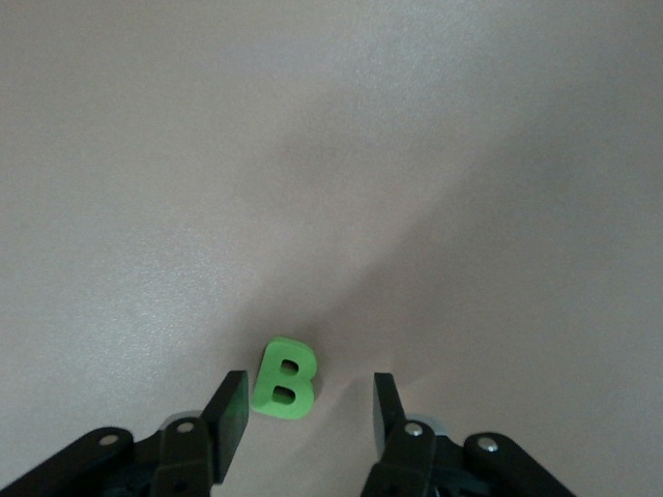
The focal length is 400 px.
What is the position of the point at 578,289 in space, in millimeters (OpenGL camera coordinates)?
(107, -16, -175)

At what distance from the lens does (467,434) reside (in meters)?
0.178

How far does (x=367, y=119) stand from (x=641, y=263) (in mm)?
136

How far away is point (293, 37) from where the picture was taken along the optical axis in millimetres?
161

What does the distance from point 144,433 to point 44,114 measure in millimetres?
138

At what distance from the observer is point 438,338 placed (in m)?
0.174

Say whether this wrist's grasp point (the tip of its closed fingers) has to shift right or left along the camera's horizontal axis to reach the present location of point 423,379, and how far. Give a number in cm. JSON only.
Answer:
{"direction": "right", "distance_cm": 4.9}

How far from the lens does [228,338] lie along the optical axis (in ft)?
0.557

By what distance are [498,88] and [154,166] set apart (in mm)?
146

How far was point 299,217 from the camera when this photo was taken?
167 mm

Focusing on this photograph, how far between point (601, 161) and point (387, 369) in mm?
129

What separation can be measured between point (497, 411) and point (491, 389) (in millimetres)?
11

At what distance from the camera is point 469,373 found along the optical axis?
176mm

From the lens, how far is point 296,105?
163 millimetres

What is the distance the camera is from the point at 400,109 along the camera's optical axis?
0.165m

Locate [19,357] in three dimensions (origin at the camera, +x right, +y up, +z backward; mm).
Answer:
(-132, -44, -167)

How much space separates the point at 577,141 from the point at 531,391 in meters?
0.111

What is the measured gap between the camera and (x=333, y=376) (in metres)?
0.173

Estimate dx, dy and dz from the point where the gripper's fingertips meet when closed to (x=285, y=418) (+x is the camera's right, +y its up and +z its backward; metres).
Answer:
(-0.011, -0.010, -0.010)

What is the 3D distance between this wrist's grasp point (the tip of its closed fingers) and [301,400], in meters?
0.004

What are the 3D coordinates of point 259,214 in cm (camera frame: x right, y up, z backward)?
(-3.1, 1.6, -16.6)

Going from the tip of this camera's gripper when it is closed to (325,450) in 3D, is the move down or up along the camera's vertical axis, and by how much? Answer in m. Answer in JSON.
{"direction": "down", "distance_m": 0.025}
